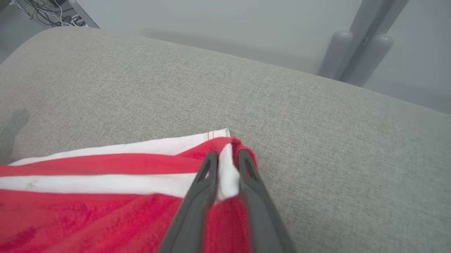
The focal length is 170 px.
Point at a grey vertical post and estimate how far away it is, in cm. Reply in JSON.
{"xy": [342, 37], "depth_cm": 34.8}
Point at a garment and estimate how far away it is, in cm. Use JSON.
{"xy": [86, 197], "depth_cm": 14.7}
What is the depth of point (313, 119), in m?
0.166
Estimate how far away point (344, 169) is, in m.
0.157
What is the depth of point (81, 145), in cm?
19.1
